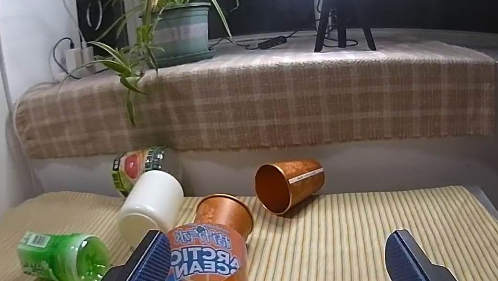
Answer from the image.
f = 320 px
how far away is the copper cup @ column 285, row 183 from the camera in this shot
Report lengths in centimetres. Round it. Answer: 45
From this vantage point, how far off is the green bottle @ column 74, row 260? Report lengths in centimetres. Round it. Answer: 27
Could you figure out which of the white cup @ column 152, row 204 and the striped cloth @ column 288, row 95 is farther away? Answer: striped cloth
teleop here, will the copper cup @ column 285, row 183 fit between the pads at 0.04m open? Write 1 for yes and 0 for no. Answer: 0
